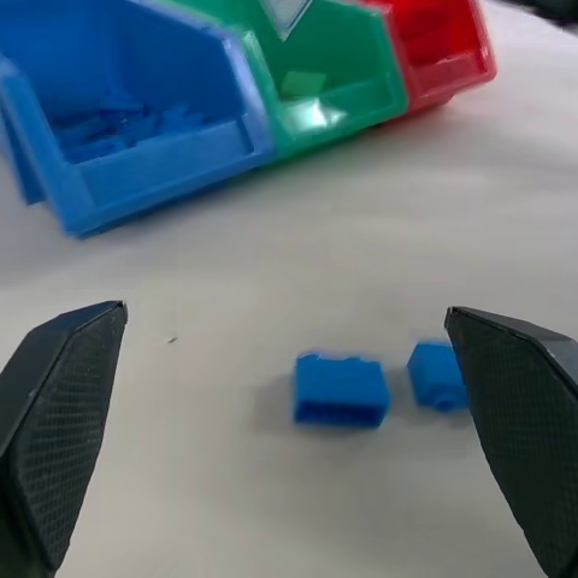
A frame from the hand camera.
Q1. In this image, is the blue block at pixel 338,391 narrower than 1 cm?
A1. nope

